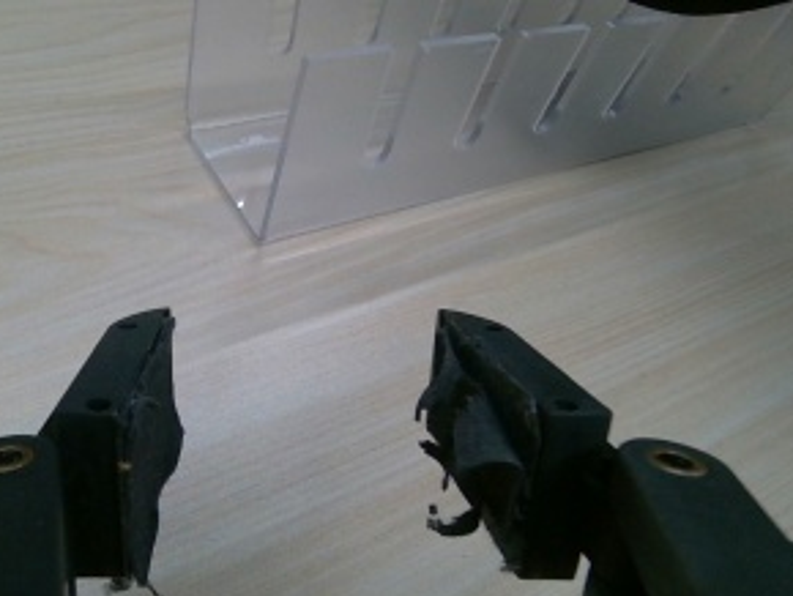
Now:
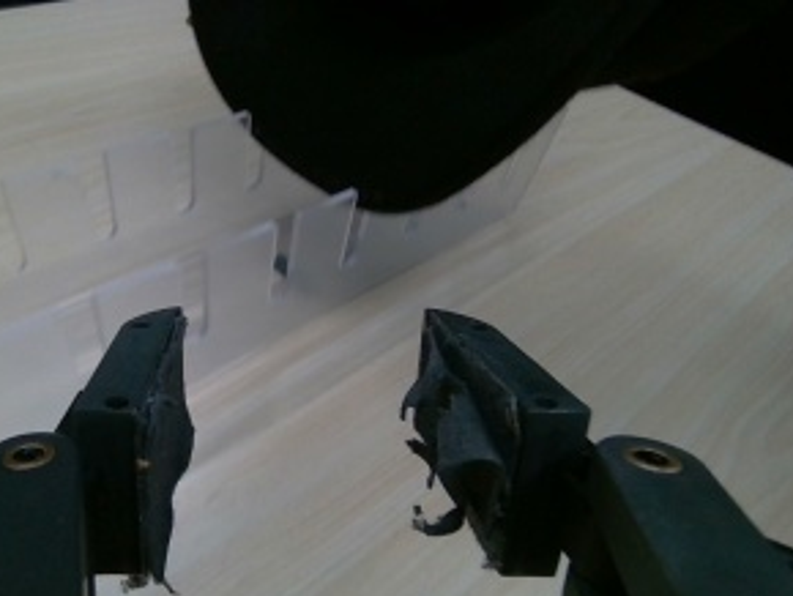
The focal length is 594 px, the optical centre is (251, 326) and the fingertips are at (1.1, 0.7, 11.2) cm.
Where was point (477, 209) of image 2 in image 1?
[736, 97]
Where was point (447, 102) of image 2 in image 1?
out of view
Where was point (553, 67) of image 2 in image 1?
out of view
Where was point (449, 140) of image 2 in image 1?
out of view
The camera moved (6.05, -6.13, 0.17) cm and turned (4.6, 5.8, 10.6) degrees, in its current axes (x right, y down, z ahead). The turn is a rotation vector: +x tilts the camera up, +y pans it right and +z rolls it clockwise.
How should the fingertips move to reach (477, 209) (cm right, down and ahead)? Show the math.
Match in image 1: (736, 97)
Lens distortion: small
With the camera's turn undone = (736, 97) rotated by (-4.6, -5.8, -10.6) degrees = (591, 92)
Shift in y = 92 - 209 = -117 px
Pixels from centre = 92 - 326 = -234 px
Depth = (focal length * move down - pixels from centre * move ahead) / shift = (594 * (-6.13) - (-234) * 0.17) / (-117) = (-3641.22 - (-39.78)) / (-117) = -3601.44 / (-117) = 30.8 cm
Right of the camera = (x - centre x) * depth / focal length = (477 - 251) * 30.8 / 594 = 11.7 cm
Down from the camera = (y - centre y) * depth / focal length = (209 - 326) * 30.8 / 594 = -6.1 cm
From the fingertips = (right, down, depth) - fingertips = (11.7, -6.1, 30.8) - (1.1, 0.7, 11.2) = (10.6, -6.8, 19.6) cm
Is that point where the fingertips would close? no
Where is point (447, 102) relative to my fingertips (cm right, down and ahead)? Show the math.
Match in image 1: out of view, so can't triangulate
Depth by eye: about 18.6 cm
Right of the camera = (x - centre x) * depth / focal length = (447 - 251) * 18.6 / 594 = 6.1 cm
Down from the camera = (y - centre y) * depth / focal length = (102 - 326) * 18.6 / 594 = -7.0 cm
From the fingertips = (right, down, depth) - fingertips = (6.1, -7.0, 18.6) - (1.1, 0.7, 11.2) = (5.0, -7.7, 7.4) cm
Is that point where the fingertips would close? no
